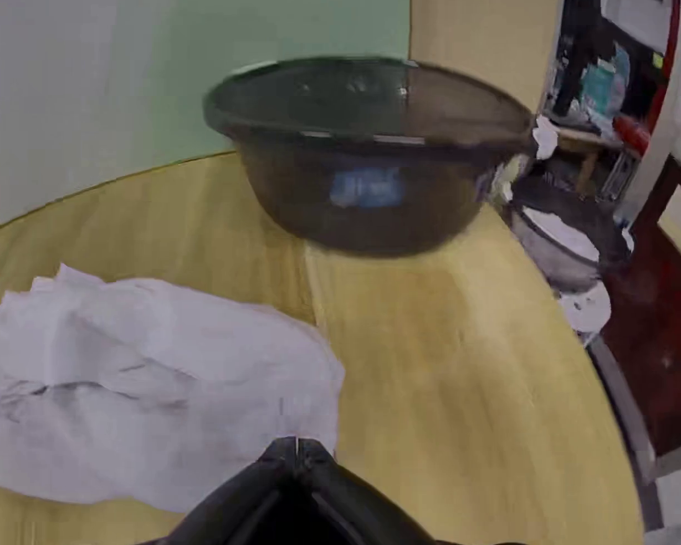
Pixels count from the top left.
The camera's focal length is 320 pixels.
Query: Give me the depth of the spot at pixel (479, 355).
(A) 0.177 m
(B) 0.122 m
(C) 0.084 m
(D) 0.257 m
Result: (D)
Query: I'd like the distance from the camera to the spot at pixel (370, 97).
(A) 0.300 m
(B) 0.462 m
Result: (B)
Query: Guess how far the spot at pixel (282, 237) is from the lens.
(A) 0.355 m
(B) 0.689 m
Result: (A)
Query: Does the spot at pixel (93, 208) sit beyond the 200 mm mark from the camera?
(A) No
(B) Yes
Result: (B)
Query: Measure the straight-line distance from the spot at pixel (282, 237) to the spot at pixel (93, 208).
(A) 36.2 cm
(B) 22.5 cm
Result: (A)
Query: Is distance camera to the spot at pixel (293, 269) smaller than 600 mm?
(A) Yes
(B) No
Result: (A)
